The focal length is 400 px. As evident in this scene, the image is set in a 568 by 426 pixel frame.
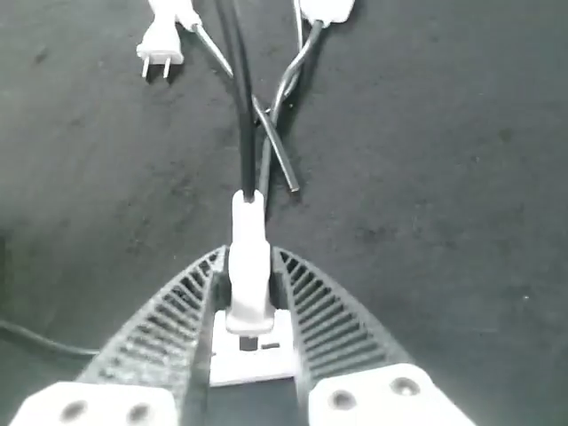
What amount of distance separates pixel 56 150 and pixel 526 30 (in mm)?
262

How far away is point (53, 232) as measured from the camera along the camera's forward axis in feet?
0.63

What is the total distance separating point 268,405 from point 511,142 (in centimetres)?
15.6

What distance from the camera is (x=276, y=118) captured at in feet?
0.68

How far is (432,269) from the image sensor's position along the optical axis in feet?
0.54

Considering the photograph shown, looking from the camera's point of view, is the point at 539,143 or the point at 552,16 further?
the point at 552,16

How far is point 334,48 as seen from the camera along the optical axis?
0.23m

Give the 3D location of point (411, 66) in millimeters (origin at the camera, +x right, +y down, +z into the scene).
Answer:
(71, -75, 216)

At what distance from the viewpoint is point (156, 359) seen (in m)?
0.09

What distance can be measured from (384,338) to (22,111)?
0.24 m

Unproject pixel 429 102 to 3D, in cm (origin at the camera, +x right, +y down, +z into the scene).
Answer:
(7.6, -5.2, 20.3)

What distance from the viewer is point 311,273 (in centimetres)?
11.5

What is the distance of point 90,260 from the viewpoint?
7.15 inches

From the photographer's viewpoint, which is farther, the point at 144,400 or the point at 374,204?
the point at 374,204

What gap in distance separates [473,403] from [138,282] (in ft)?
0.45

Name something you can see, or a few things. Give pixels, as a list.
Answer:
- black cord [241,106]

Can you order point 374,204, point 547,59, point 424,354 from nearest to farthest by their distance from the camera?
point 424,354 → point 374,204 → point 547,59

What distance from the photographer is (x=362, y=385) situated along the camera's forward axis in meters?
0.08
